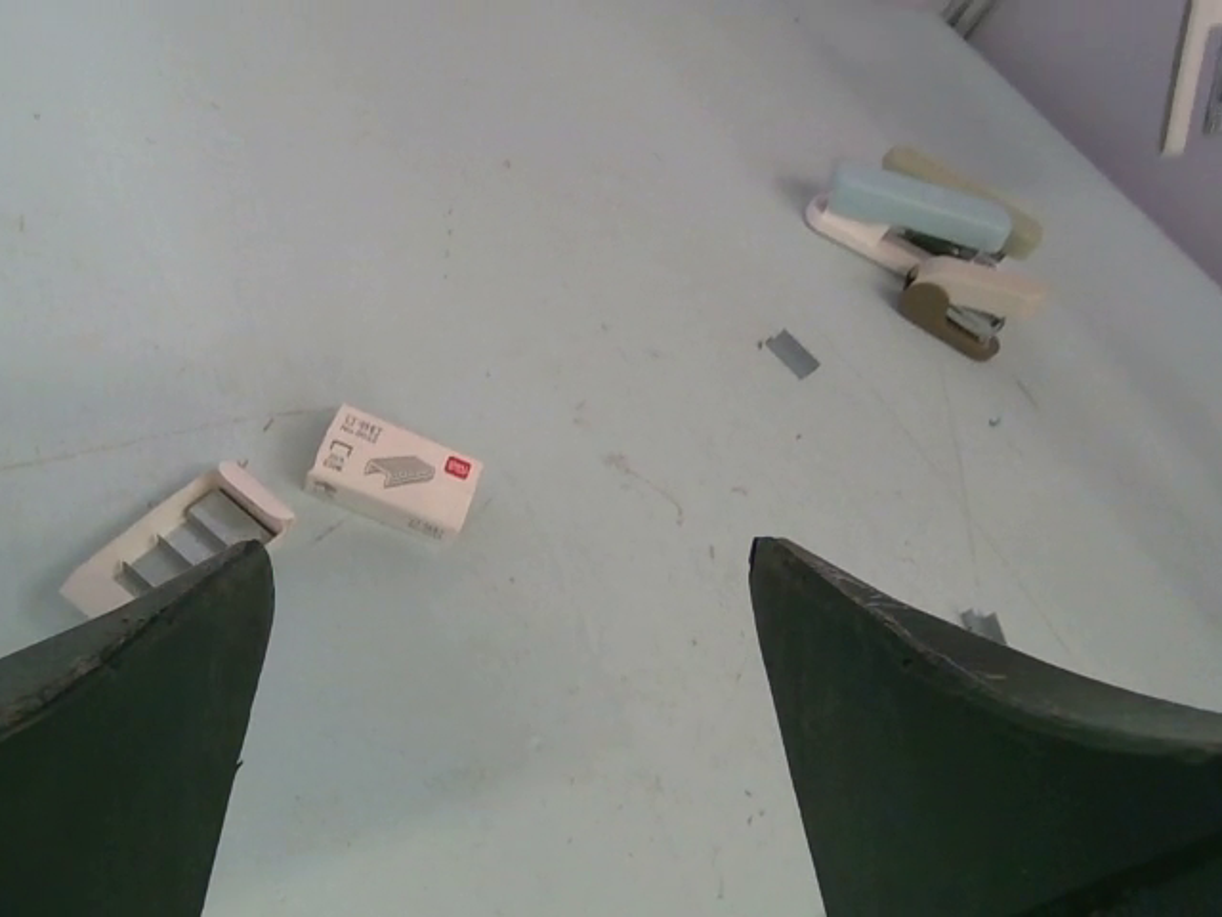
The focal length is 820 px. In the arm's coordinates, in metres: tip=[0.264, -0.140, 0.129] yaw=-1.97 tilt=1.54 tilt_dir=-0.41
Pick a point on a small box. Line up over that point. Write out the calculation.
Small box: pixel (388, 476)
Where the gripper would land: (390, 762)
Error right in the image ≈ -0.012 m
Error up in the image ≈ 0.088 m
Image right, in the arm's axes = (cos(yaw), sin(yaw)) = (cos(-1.97), sin(-1.97)) = (-0.389, -0.921)
Image up, in the arm's axes = (-sin(yaw), cos(yaw)) = (0.921, -0.389)
Move = error right × image right + error up × image up = -0.012 × (-0.389, -0.921) + 0.088 × (0.921, -0.389) = (0.086, -0.023) m
Goal = tip + move = (0.264, -0.140) + (0.086, -0.023) = (0.350, -0.163) m
Length of the move = √(0.086² + (-0.023)²) = 0.089 m
Lined up before the move (within 0.02 m)? 0.089 ≥ 0.02, so no
